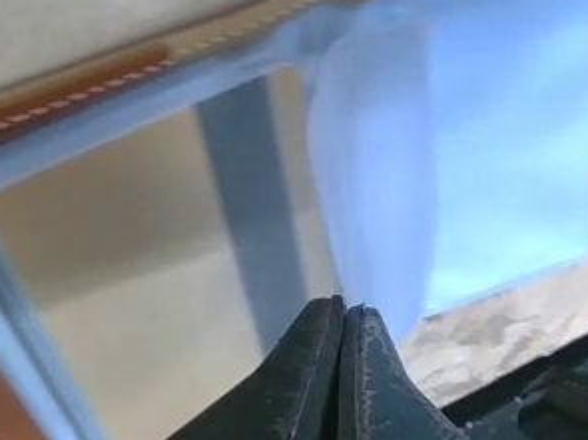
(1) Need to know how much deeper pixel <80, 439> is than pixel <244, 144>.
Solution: Approximately 2.8 cm
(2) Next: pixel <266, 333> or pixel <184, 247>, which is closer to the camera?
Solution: Pixel <184, 247>
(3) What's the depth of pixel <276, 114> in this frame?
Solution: Approximately 15.4 cm
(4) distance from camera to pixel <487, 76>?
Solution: Approximately 16.8 cm
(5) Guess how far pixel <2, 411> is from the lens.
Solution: Approximately 17.1 cm
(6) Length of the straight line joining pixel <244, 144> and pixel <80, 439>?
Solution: Approximately 7.3 cm
